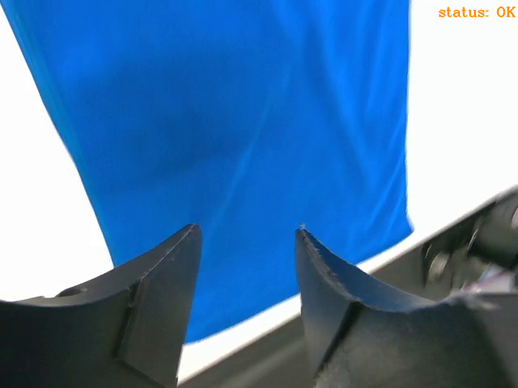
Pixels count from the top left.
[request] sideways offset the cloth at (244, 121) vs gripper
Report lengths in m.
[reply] left by 0.007
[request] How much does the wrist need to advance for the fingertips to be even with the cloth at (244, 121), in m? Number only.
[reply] 0.113
